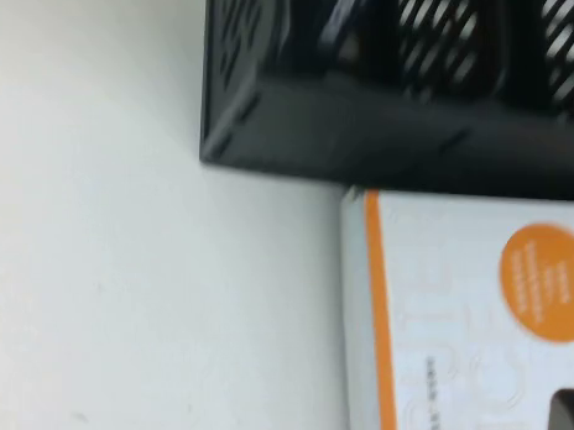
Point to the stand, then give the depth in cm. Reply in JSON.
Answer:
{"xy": [417, 150], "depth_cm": 29.9}

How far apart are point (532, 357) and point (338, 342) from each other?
3.22 inches

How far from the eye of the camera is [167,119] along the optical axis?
0.33 meters

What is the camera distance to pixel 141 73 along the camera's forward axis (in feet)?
1.10

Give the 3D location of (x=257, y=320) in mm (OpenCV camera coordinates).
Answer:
(-12, 45, 313)

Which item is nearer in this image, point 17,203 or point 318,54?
point 318,54

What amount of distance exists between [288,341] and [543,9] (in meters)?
0.21

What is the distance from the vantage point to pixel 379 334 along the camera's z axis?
27.7 centimetres

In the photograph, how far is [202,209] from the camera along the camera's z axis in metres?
0.32

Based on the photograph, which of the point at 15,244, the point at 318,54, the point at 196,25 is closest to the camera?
the point at 318,54

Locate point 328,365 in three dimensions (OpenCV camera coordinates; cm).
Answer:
(1.8, 6.5, 31.5)

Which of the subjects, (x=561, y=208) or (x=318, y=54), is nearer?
(x=318, y=54)

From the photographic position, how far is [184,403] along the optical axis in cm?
29.2

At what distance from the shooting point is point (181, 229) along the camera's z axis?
317 mm

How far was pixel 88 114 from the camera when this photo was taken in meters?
0.32

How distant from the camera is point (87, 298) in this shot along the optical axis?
0.969 feet

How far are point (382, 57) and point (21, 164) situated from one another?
16.8 centimetres

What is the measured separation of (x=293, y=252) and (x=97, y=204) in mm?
85
